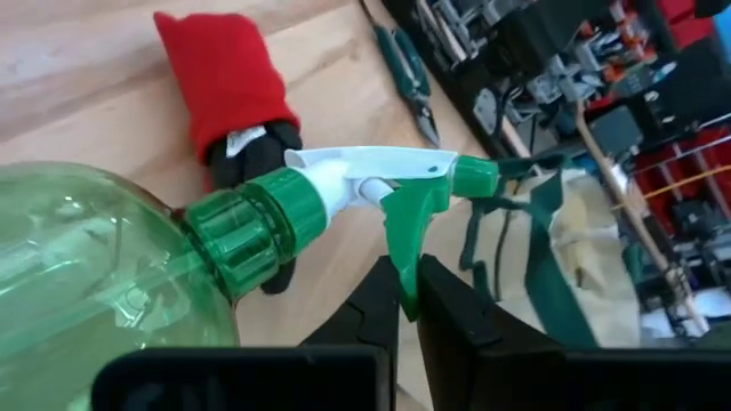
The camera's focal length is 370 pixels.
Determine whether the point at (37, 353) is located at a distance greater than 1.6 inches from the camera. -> yes
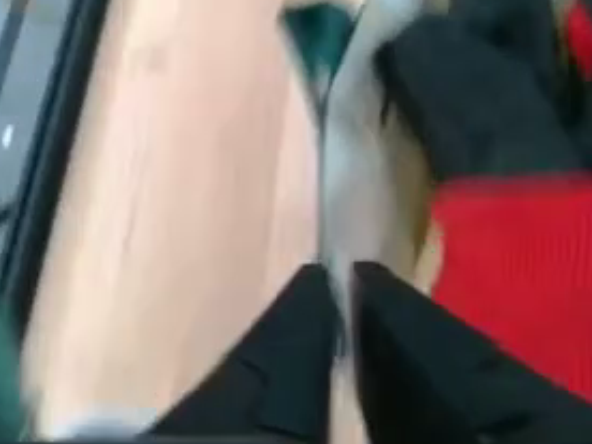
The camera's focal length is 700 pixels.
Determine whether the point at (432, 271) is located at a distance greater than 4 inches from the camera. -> yes
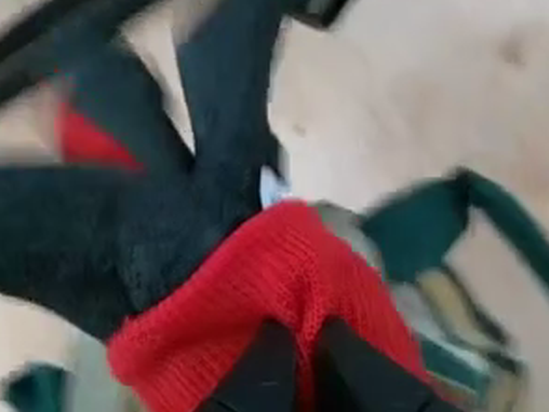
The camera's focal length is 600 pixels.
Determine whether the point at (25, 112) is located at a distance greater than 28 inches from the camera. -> no
